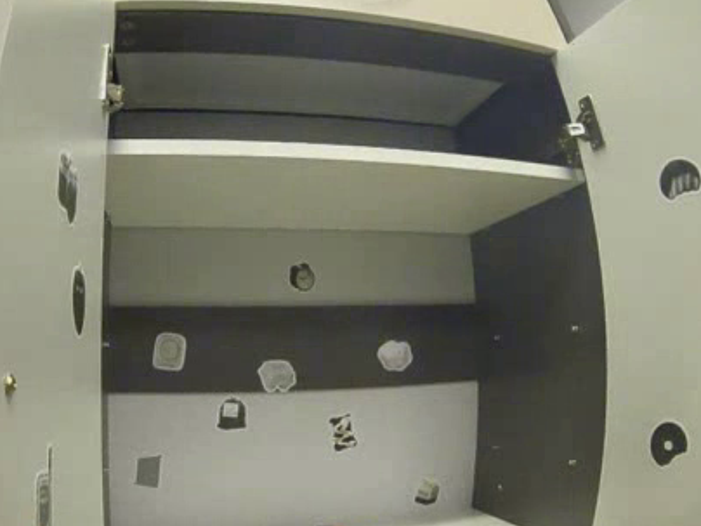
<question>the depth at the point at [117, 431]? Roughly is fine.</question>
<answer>61 centimeters.</answer>
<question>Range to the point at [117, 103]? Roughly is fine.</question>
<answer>41 centimeters.</answer>
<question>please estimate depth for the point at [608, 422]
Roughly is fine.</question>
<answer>50 centimeters.</answer>
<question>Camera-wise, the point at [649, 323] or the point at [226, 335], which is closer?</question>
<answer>The point at [649, 323].</answer>
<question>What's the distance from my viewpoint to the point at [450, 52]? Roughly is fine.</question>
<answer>58 centimeters.</answer>
